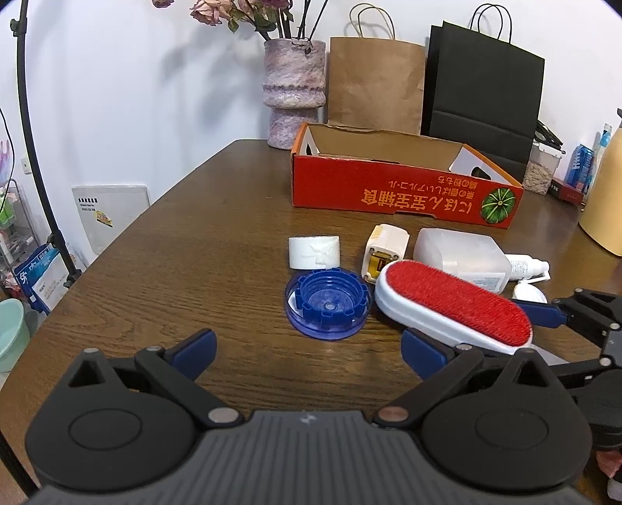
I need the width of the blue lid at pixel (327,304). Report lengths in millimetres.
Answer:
64
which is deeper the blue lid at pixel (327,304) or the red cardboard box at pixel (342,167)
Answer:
red cardboard box
